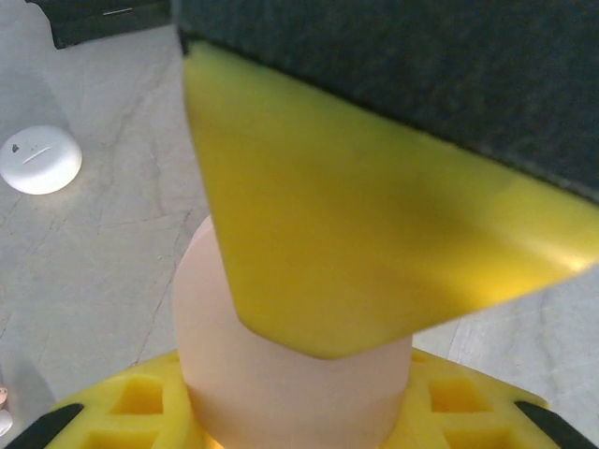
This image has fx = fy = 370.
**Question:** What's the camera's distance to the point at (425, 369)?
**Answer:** 71 mm.

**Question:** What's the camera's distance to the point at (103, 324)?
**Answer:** 215 mm.

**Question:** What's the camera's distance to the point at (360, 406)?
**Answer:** 60 mm.

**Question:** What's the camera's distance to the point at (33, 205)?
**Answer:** 243 mm.

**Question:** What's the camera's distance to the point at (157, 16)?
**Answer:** 308 mm.

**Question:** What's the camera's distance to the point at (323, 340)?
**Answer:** 50 mm.

